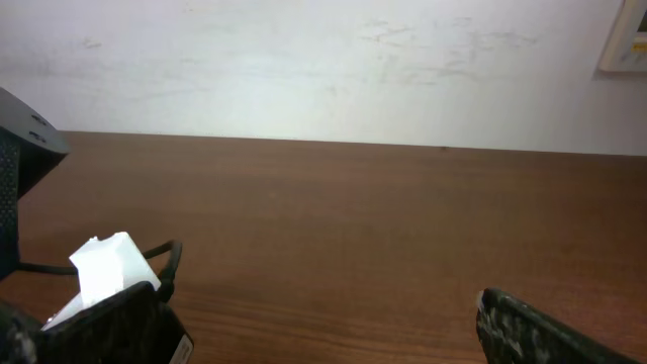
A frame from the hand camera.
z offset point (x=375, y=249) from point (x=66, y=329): 31 cm
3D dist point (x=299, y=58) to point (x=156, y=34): 26 cm
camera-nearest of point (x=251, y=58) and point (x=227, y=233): Point (x=227, y=233)
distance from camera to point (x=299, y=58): 57 cm
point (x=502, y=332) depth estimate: 8 cm
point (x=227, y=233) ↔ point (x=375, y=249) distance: 18 cm
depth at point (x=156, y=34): 58 cm
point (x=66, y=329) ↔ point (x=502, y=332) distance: 10 cm
